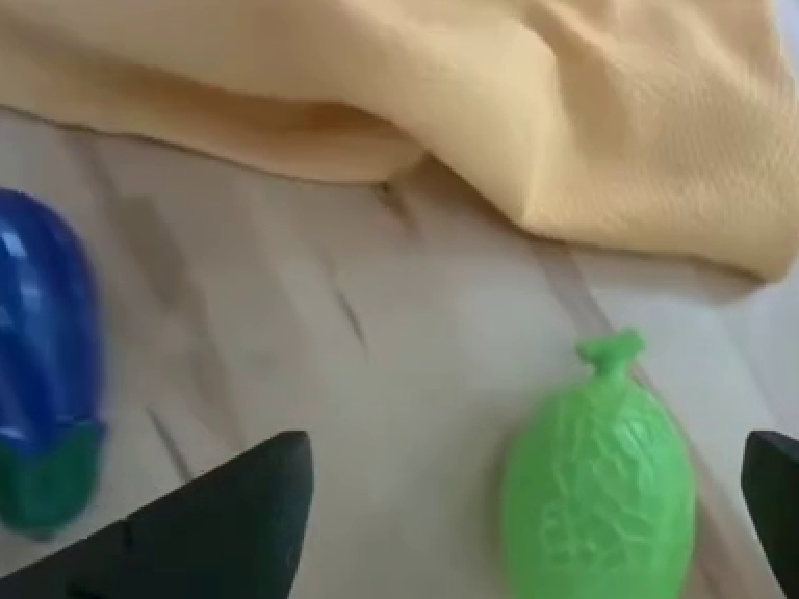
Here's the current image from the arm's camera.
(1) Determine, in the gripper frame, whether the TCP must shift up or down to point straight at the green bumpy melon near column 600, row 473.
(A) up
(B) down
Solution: (B) down
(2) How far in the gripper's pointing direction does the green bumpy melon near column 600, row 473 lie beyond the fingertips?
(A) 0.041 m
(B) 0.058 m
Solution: (A) 0.041 m
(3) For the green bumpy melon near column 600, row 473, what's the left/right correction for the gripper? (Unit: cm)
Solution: 1.6 cm to the right
